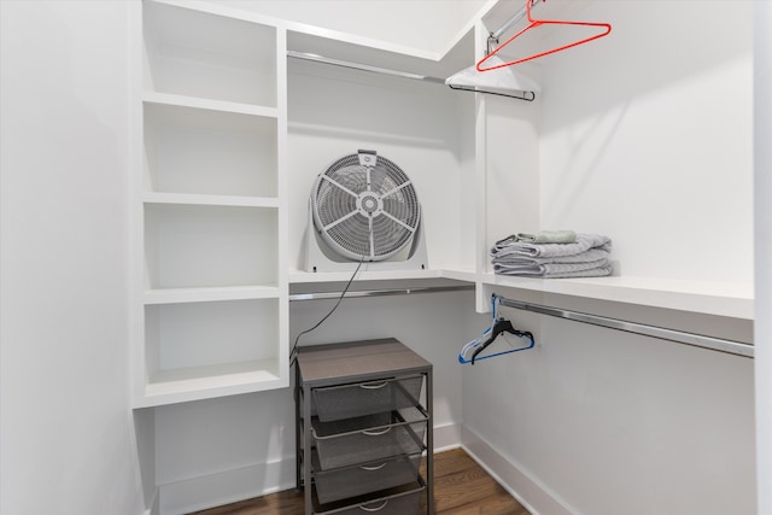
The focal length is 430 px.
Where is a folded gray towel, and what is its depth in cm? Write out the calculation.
Pixel: (553, 247)
Endpoints: (491, 251), (610, 243)
Apparent span = √((610 - 491)² + (251 - 243)²) = 119 px
True span ≈ 40.3 cm
Depth = focal length × true span / apparent span = 430 × 40.3 / 119 = 145.6 cm
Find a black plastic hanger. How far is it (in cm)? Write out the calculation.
Pixel: (495, 334)
Endpoints: (472, 355), (526, 331)
Apparent span = √((526 - 472)² + (355 - 331)²) = 59 px
True span ≈ 24.5 cm
Depth = focal length × true span / apparent span = 430 × 24.5 / 59 = 178.6 cm
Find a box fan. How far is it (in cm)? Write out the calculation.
Pixel: (364, 217)
Endpoints: (320, 174), (422, 268)
Apparent span = √((422 - 320)² + (268 - 174)²) = 139 px
True span ≈ 60.7 cm
Depth = focal length × true span / apparent span = 430 × 60.7 / 139 = 187.8 cm
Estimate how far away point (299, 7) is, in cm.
200.0
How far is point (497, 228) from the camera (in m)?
1.715
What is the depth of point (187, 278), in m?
1.853
